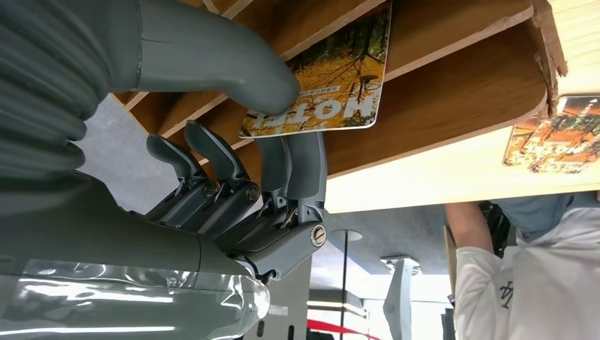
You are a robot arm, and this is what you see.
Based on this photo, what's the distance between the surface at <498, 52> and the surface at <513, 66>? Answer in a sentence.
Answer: The direct distance between the surface at <498, 52> and the surface at <513, 66> works out to 1.0 cm.
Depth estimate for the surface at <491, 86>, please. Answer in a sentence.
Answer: The range from the camera to the surface at <491, 86> is 11.4 cm.
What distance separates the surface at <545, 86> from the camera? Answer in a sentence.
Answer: The distance between the lens and the surface at <545, 86> is 10.0 cm.
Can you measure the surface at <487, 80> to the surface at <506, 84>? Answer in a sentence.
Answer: In the real scene, the surface at <487, 80> and the surface at <506, 84> are separated by 0.8 cm, point to point.
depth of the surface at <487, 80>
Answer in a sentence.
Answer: The camera depth at the surface at <487, 80> is 11.7 cm.
